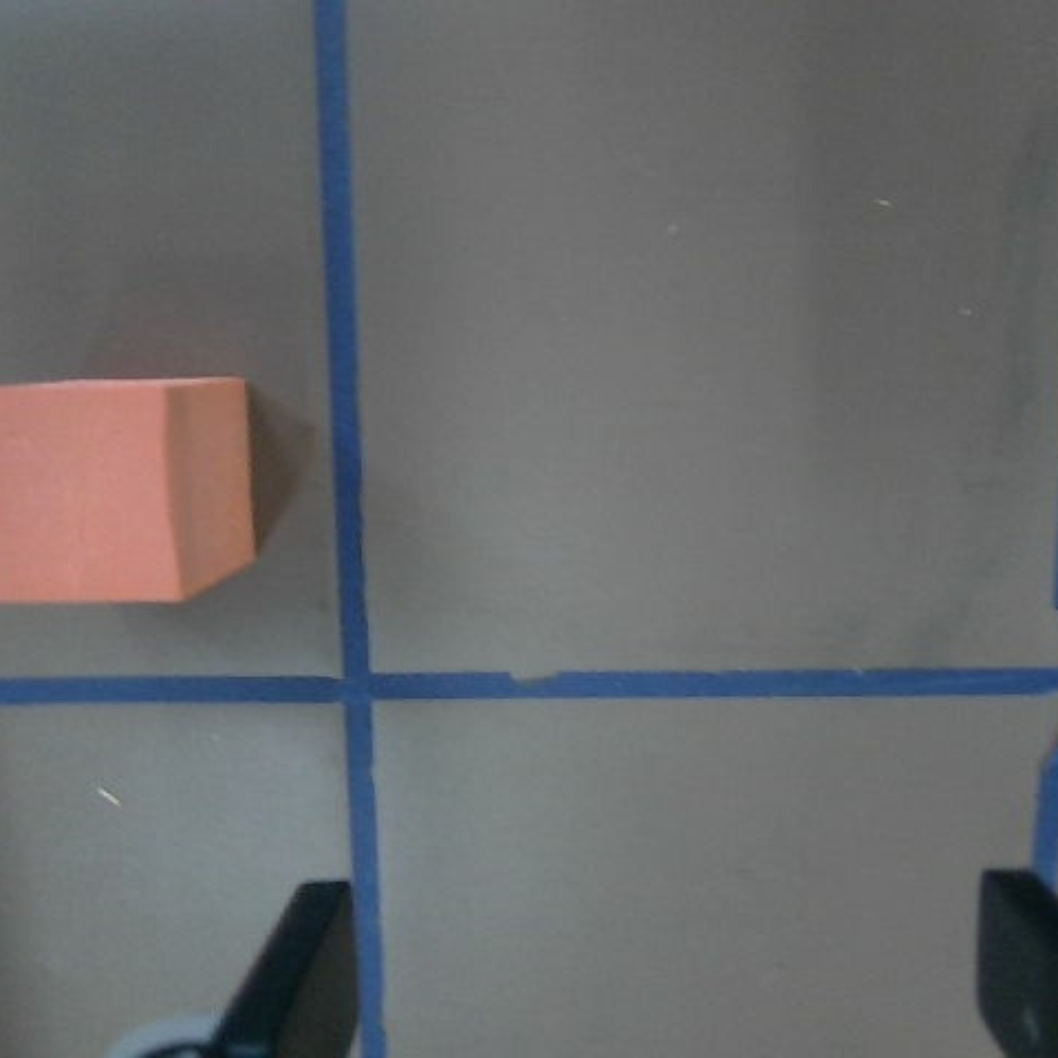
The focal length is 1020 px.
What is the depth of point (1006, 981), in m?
0.14
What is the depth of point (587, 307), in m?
0.34
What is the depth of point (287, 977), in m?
0.12
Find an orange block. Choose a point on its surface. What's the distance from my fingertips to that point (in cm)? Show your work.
Where the fingertips would meet: at (660, 901), depth ≈ 16.0 cm
Orange block: at (111, 479), depth ≈ 29.1 cm
Ahead = object depth − fingertip depth = 29.1 − 16.0 = 13.1 cm
Right of the fingertips ≈ -14.6 cm
Down from the fingertips ≈ -7.3 cm
Straight-line distance = √(ahead² + right² + down²) = √(13.1² + (-14.6)² + (-7.3)²) = 20.9 cm
